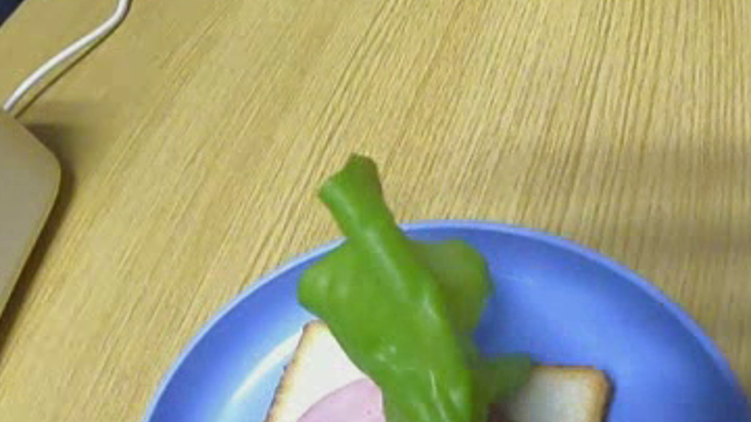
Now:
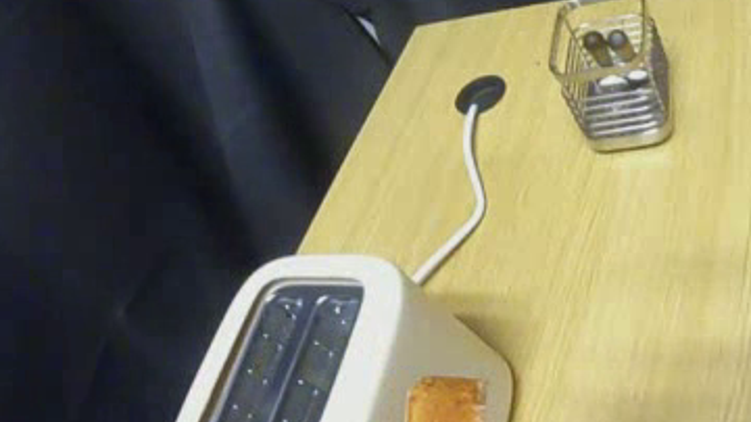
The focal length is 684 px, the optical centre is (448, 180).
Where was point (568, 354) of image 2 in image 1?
[131, 161]
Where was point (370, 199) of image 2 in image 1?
[34, 18]
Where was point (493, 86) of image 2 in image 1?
out of view
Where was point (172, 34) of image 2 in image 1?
out of view
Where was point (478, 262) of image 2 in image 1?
[92, 70]
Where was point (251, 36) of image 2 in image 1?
out of view
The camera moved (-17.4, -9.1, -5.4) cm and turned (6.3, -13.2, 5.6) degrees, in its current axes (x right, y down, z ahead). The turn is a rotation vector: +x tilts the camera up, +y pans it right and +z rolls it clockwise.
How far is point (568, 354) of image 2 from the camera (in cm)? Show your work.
Same point in image 1: (131, 161)
Lens distortion: too large to triangulate
Depth by eye ≈ 44.6 cm
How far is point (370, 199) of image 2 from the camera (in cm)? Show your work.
Same point in image 1: (34, 18)
Lens distortion: too large to triangulate
Depth by eye ≈ 66.2 cm
